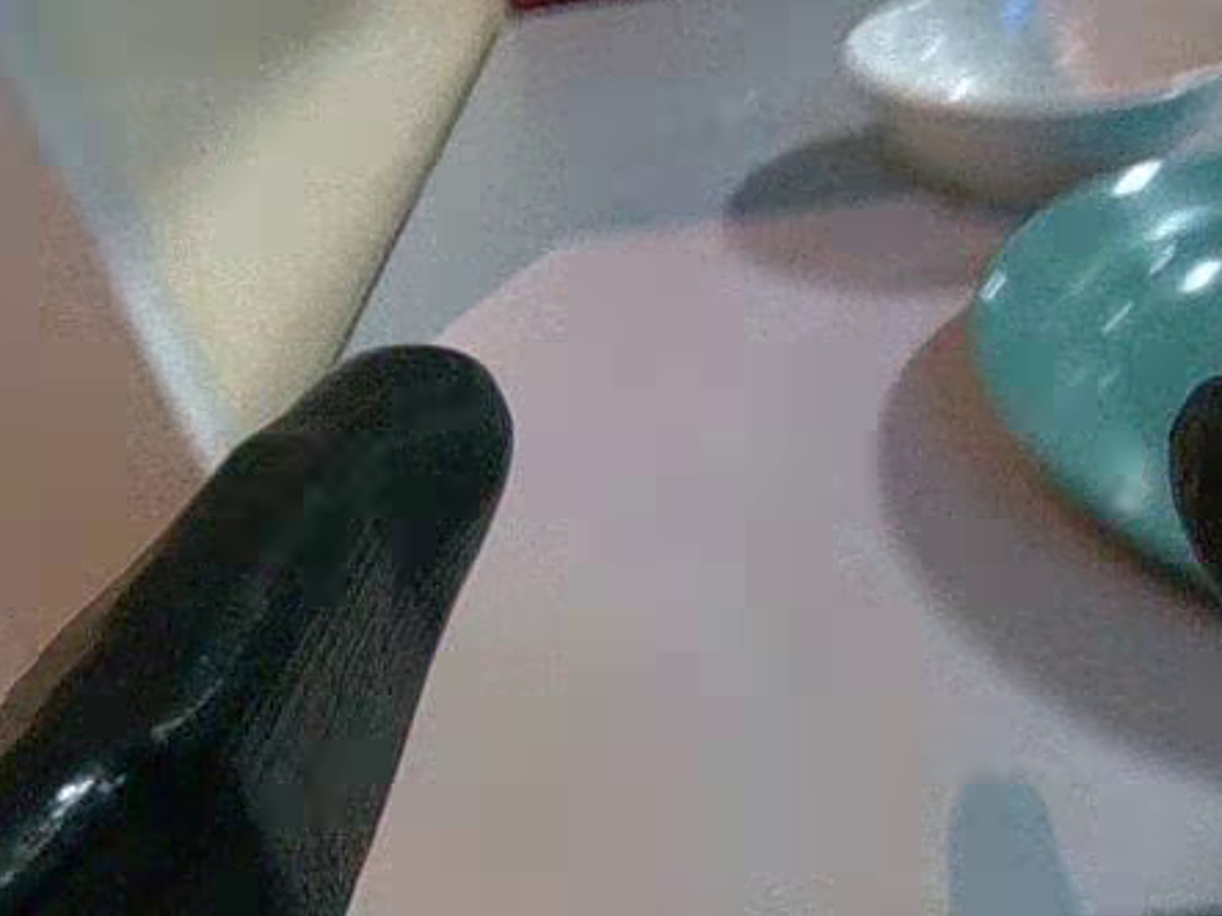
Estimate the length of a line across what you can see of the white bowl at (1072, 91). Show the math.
True size ≈ 13.3 cm
Edges: (845, 65), (1207, 107)
Size in the image = √((1207 - 845)² + (107 - 65)²) = 364 px
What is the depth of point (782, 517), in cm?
30.7
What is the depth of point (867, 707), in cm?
24.9
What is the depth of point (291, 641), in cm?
6.3
